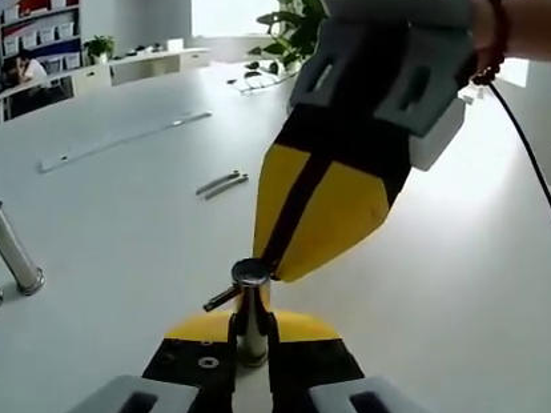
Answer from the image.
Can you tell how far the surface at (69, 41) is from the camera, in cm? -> 331.8 cm
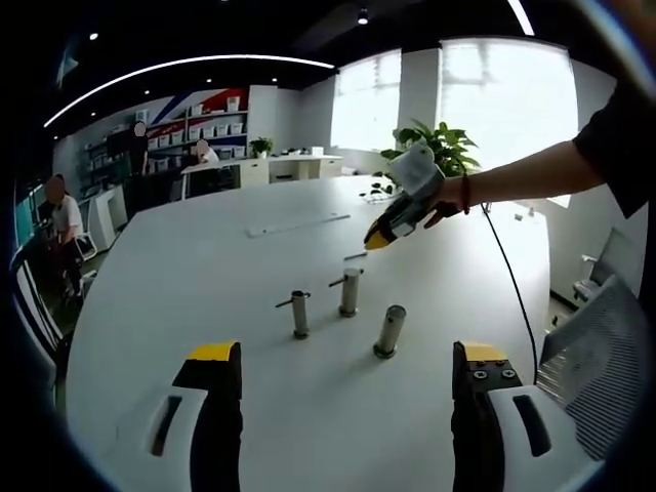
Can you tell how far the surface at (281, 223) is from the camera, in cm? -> 55.4 cm
